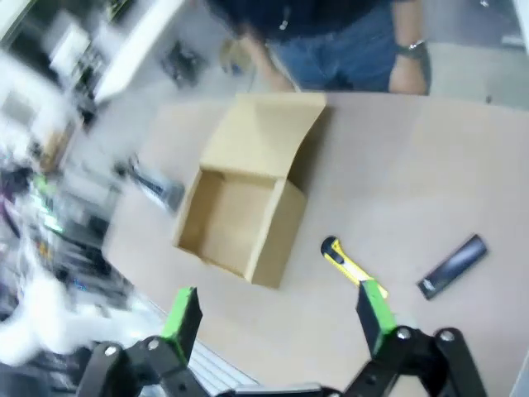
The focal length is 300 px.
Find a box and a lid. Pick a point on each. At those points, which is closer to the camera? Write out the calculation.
Box: at (243, 208), depth: about 64.8 cm
Lid: at (258, 138), depth: about 57.6 cm
Compare the depths: 57.6 < 64.8
Closer to the camera: lid
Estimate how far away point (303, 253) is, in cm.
53.0
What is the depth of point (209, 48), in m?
2.761
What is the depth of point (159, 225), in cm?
81.2
